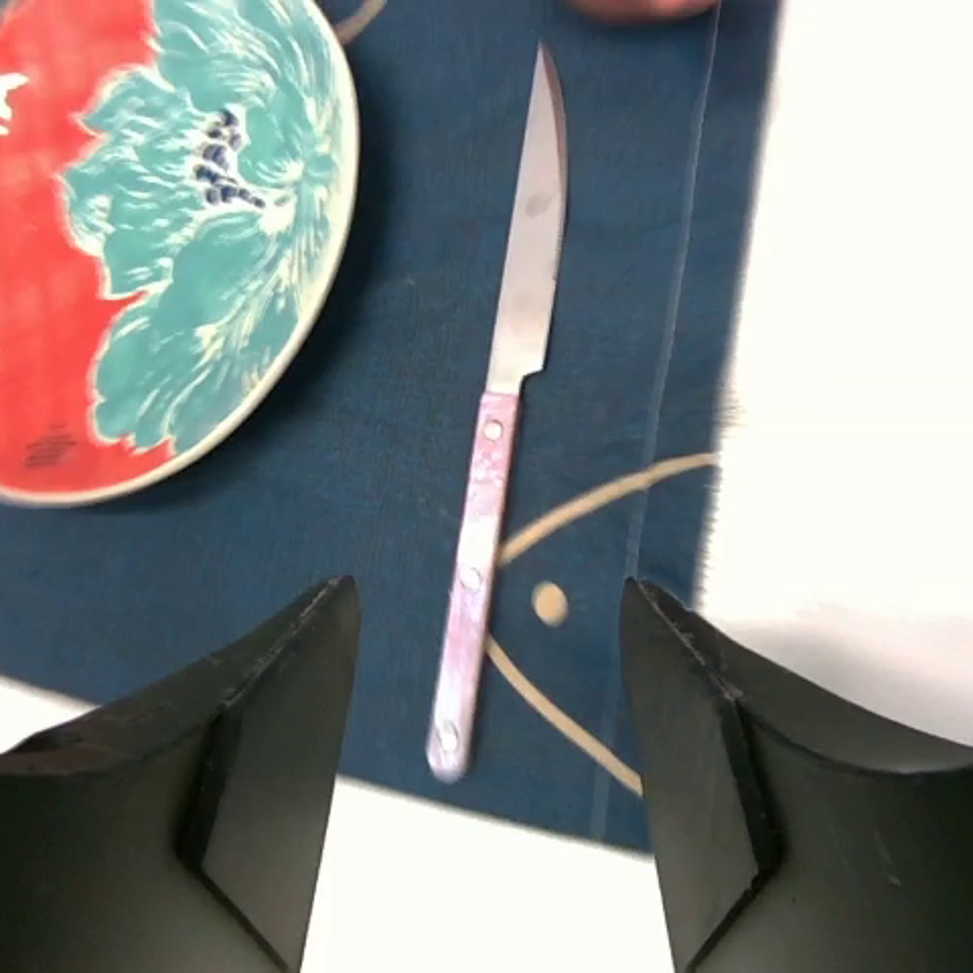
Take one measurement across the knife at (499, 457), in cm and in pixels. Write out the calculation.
Real size ~ 22.2 cm
Endpoints: (446, 781), (559, 93)
Size in pixels = sqrt((559 - 446)**2 + (781 - 93)**2) = 697 px
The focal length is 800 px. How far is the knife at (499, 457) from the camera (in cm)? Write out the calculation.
Depth = focal length * real size / size in pixels = 800 * 22.2 / 697 = 25.5 cm
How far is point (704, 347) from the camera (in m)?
0.235
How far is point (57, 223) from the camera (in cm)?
31.6
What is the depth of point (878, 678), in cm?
20.9
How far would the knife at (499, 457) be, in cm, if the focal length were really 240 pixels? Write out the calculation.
Depth = focal length * real size / size in pixels = 240 * 22.2 / 697 = 7.6 cm
